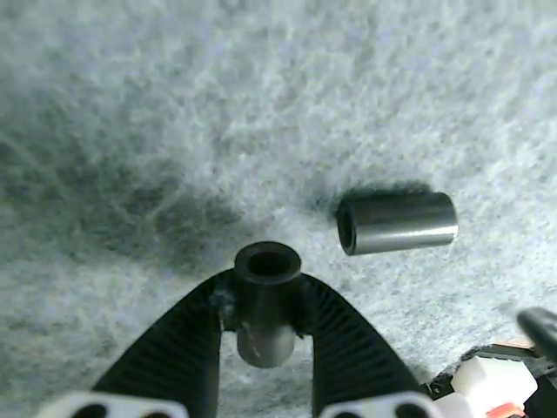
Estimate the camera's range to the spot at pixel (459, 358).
Around 8.6 in

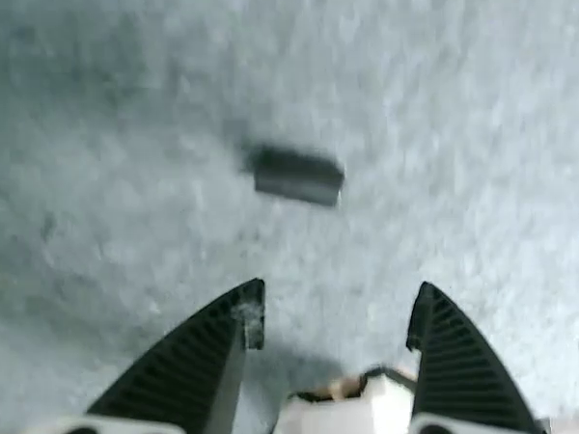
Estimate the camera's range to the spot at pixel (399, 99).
Around 6.4 in

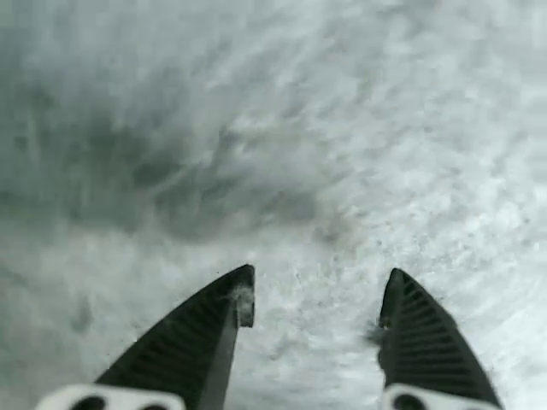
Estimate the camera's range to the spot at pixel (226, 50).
Around 4.0 in

